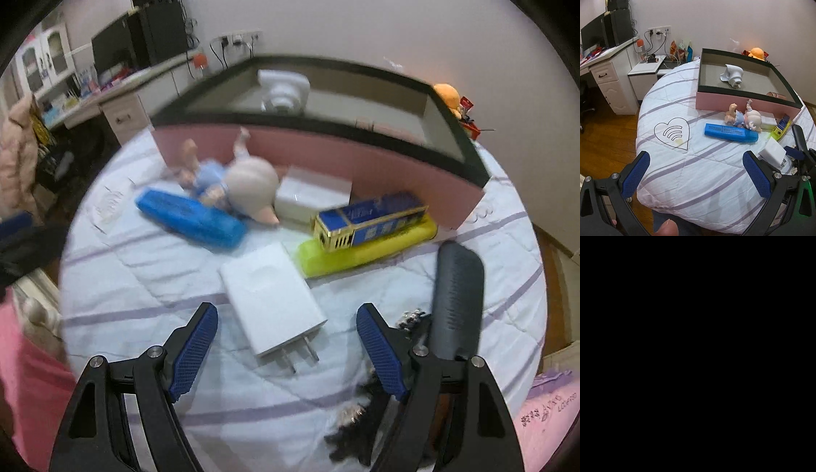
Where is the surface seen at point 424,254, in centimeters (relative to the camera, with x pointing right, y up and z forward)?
(9.6, -0.4, 13.5)

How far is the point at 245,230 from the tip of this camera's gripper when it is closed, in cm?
5.7

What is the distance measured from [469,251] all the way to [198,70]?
1.276 meters

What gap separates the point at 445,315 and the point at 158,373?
14.4 centimetres

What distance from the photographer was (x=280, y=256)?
0.382 ft

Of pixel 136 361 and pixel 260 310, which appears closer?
pixel 136 361

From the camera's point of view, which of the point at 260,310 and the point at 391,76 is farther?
the point at 391,76

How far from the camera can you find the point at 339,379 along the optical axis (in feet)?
0.323

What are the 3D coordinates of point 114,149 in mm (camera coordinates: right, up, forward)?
(-1451, 835, 1333)

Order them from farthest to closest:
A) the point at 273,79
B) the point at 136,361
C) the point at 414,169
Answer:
1. the point at 273,79
2. the point at 414,169
3. the point at 136,361

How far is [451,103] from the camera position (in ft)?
2.008

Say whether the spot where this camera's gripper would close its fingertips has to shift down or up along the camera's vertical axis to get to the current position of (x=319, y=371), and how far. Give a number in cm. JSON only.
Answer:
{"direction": "down", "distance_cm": 2.6}

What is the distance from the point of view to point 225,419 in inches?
3.42

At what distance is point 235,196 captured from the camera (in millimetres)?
138

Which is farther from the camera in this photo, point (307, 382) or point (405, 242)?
point (405, 242)

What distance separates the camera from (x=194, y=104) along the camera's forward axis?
0.198 meters

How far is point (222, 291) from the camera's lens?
126mm

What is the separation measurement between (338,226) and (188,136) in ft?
0.482

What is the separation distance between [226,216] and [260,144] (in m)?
0.060

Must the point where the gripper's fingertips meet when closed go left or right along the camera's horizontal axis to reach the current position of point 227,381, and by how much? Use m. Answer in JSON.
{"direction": "left", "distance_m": 0.032}

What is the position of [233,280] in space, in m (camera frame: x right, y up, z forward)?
(-0.026, -0.016, 0.110)

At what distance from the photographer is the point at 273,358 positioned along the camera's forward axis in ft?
0.346

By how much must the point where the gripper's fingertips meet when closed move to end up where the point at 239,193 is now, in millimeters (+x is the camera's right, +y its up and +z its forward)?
(-31, 71, 8)

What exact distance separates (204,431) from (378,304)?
0.121 m

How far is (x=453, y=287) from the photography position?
0.361 ft

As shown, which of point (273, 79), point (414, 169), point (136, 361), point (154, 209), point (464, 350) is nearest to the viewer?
point (136, 361)

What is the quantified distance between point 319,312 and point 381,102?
32.4cm
